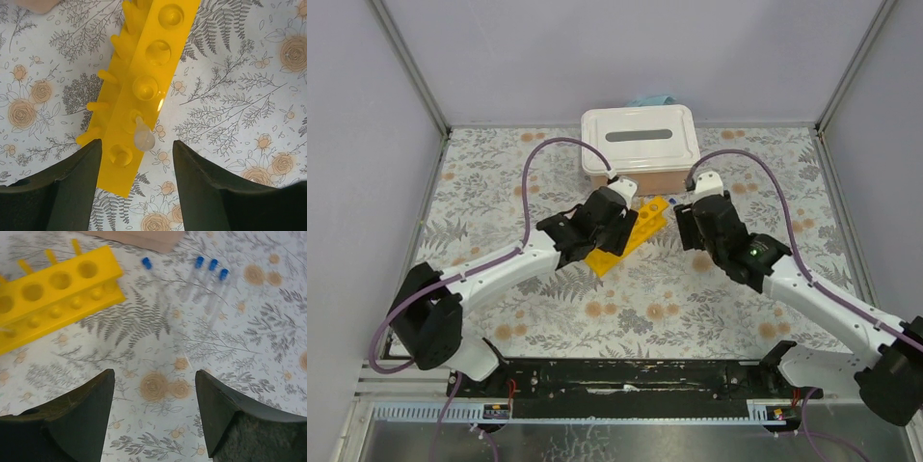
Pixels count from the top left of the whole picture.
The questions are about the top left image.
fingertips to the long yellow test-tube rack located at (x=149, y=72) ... 6.5 cm.
